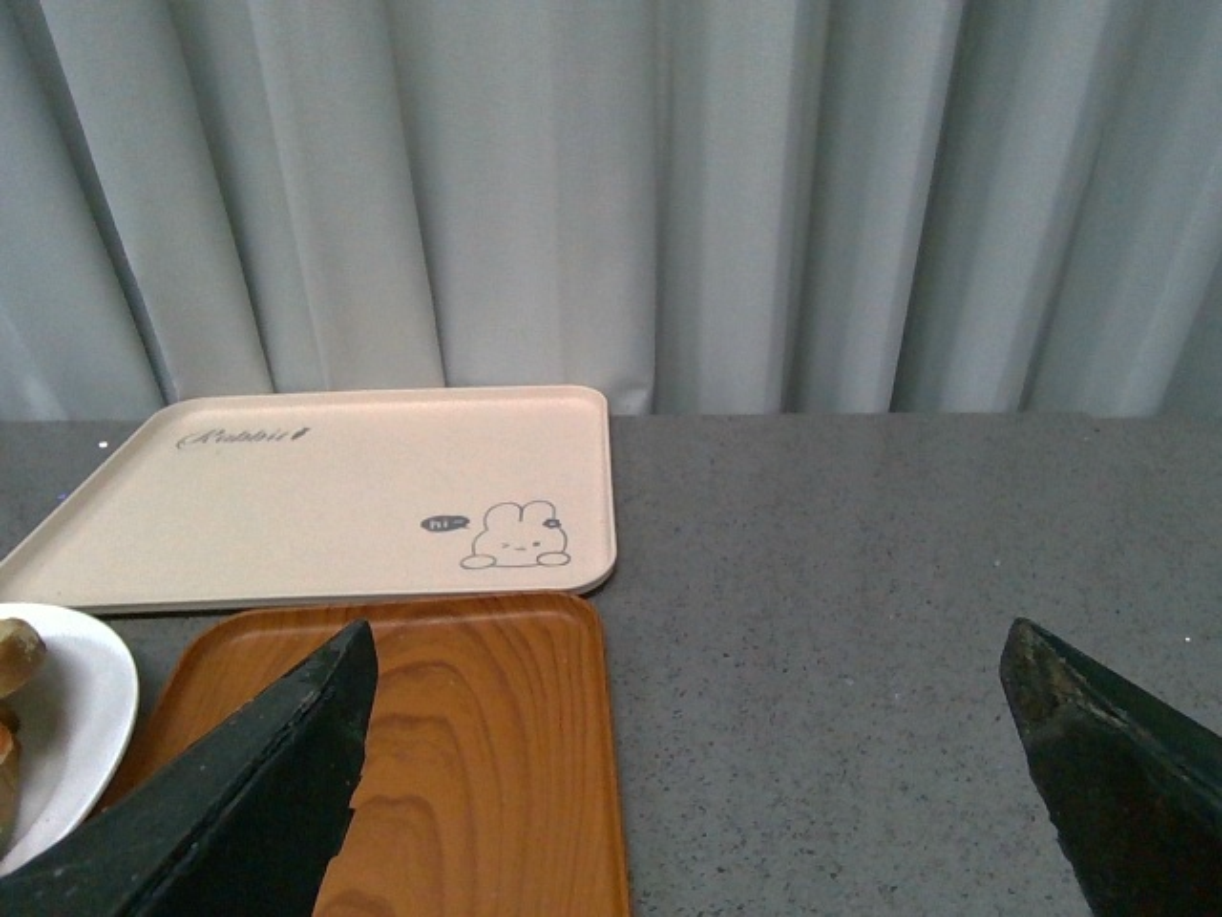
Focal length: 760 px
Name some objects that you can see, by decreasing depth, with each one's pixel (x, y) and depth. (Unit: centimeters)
gray curtain: [653, 205]; 57.4 cm
beige rabbit tray: [252, 501]; 53.5 cm
white plate: [77, 713]; 35.7 cm
brown wooden tray: [487, 788]; 33.6 cm
brown bread: [10, 749]; 33.1 cm
brown bread: [21, 648]; 33.0 cm

